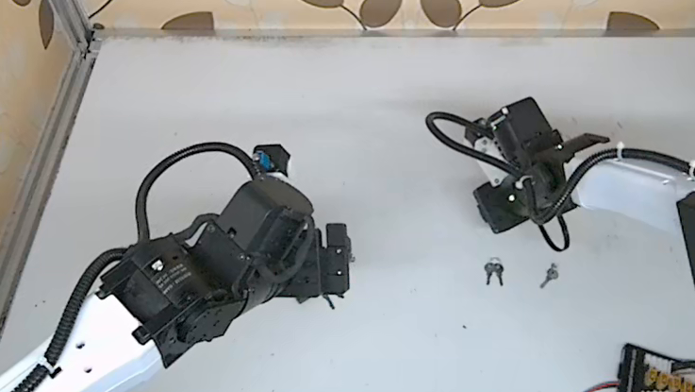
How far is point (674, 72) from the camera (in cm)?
120.0
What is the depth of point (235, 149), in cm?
69.1
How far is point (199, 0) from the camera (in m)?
1.211
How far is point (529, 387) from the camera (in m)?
0.852
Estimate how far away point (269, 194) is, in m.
0.549
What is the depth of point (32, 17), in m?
1.147
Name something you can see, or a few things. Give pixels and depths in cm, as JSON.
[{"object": "black connector board", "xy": [672, 387], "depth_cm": 82.8}]
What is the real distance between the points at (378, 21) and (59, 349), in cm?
88.1
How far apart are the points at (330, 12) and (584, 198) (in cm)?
65.4
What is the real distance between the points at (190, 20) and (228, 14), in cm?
7.2
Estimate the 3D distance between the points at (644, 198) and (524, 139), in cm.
20.6
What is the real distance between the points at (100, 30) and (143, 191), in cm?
71.3
